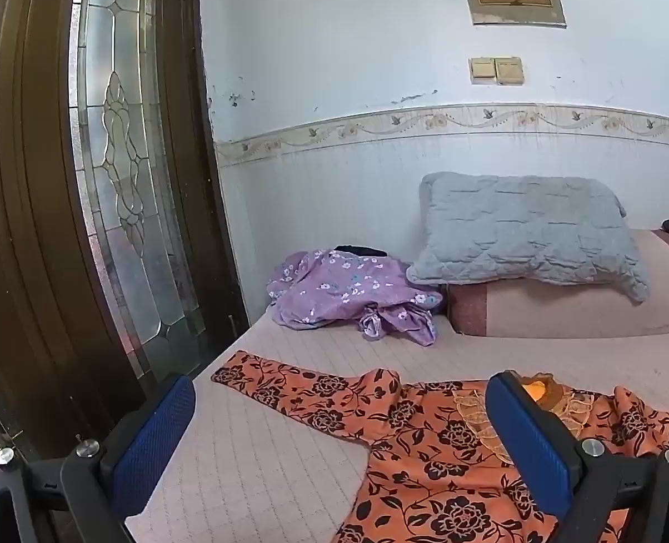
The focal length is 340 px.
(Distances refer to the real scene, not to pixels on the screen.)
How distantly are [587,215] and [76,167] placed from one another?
1394 millimetres

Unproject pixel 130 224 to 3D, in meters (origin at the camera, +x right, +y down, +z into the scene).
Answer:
(-0.608, -0.141, 0.881)

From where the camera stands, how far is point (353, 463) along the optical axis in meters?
0.474

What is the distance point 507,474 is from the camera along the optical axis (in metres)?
0.357

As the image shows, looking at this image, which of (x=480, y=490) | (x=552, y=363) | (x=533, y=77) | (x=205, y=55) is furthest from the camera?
(x=205, y=55)

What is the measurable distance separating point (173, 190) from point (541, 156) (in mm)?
1249

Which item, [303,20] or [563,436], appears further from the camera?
[303,20]

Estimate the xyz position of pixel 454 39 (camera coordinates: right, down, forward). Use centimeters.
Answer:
(39.8, -78.4, 90.0)

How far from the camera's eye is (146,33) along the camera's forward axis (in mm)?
799

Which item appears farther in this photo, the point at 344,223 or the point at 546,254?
the point at 344,223

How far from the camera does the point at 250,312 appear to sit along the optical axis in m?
1.438

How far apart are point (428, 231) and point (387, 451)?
0.610 meters

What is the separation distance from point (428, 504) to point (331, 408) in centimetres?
29.8

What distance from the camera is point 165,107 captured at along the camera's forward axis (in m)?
0.953

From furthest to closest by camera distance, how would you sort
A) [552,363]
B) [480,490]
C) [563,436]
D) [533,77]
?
[533,77], [552,363], [480,490], [563,436]

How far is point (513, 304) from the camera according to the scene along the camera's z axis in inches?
32.84

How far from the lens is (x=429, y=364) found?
28.80 inches

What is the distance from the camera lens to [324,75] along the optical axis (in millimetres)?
1072

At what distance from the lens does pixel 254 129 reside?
1216 mm

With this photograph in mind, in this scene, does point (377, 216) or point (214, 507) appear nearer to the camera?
point (214, 507)

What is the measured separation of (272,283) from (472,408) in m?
0.805

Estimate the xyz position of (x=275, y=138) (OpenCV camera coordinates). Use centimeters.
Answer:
(-22.2, -50.2, 120.6)

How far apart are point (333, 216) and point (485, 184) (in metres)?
0.558
